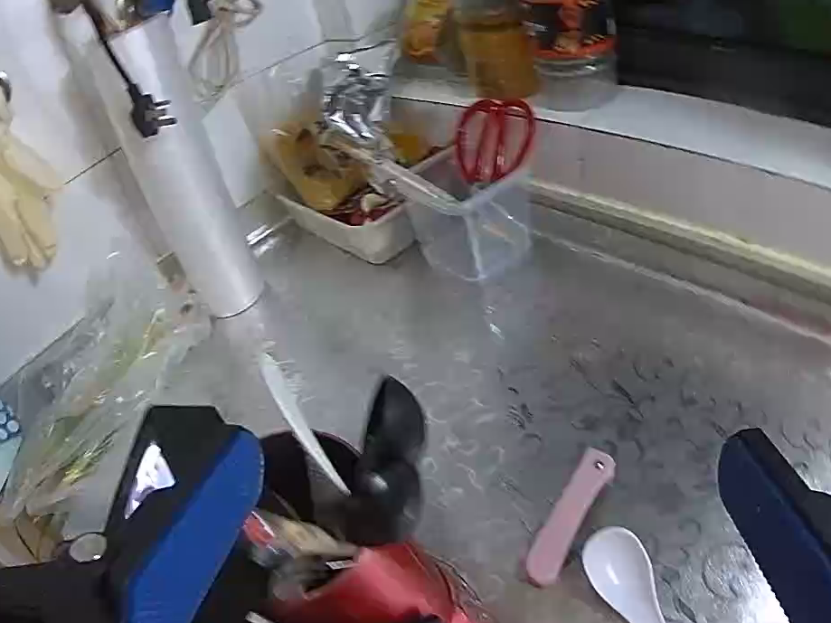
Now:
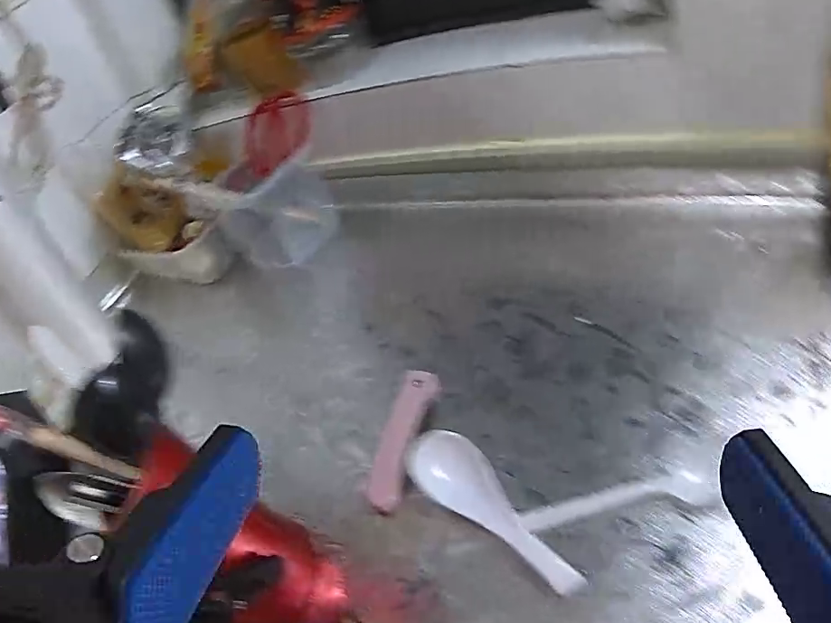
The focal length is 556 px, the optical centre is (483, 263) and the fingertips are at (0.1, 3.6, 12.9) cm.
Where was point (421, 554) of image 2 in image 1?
out of view
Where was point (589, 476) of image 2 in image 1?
[733, 601]
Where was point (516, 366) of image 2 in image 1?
[693, 475]
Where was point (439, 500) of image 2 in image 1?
[599, 591]
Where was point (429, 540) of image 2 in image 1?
out of view
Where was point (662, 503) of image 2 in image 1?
out of view
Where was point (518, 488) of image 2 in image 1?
[670, 597]
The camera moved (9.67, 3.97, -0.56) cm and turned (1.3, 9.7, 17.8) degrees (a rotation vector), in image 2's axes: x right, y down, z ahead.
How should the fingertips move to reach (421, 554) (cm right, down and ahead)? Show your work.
Same point in image 1: out of view, so can't triangulate
Depth ≈ 26.7 cm
Right of the camera ≈ -3.3 cm
Down from the camera ≈ 15.6 cm
From the fingertips = (right, down, depth) - fingertips = (-3.3, 15.6, 26.7) - (0.1, 3.6, 12.9) = (-3.4, 12.0, 13.8) cm
Would the fingertips close on that exact spot? no
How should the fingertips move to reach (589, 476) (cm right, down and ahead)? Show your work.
Same point in image 1: (733, 601)
Lens distortion: too large to triangulate
Depth ≈ 27.6 cm
Right of the camera ≈ 5.6 cm
Down from the camera ≈ 11.3 cm
From the fingertips = (right, down, depth) - fingertips = (5.6, 11.3, 27.6) - (0.1, 3.6, 12.9) = (5.5, 7.7, 14.7) cm
Would the fingertips close on that exact spot? no
